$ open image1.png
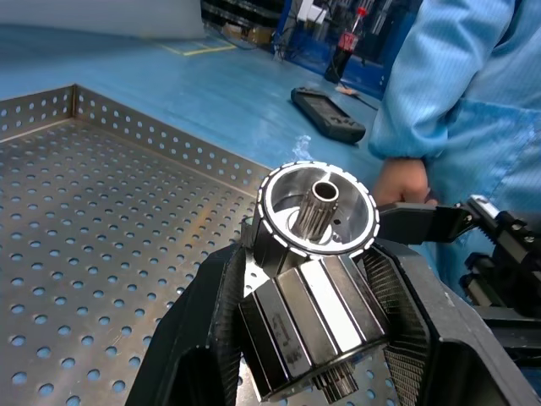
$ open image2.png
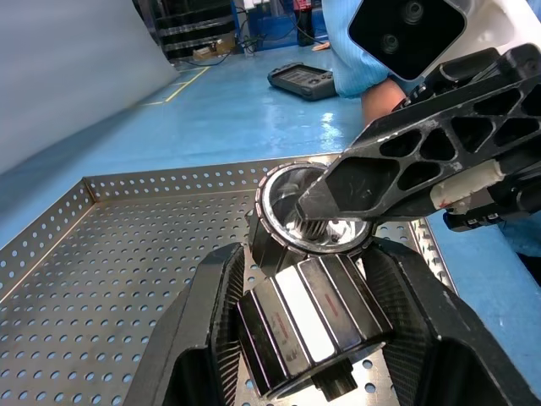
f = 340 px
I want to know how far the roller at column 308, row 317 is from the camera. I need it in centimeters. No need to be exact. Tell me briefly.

8 cm from the camera.

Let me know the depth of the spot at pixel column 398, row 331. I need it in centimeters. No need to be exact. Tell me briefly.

Approximately 7 cm.

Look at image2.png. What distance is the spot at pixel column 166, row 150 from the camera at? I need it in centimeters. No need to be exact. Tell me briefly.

Looks like 55 cm.

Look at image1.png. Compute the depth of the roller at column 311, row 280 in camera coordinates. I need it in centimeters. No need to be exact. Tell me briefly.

8 cm from the camera.

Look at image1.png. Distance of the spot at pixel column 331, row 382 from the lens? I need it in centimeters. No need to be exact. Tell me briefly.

Approximately 7 cm.

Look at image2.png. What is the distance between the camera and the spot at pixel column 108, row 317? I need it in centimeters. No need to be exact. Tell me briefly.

27 cm, roughly.

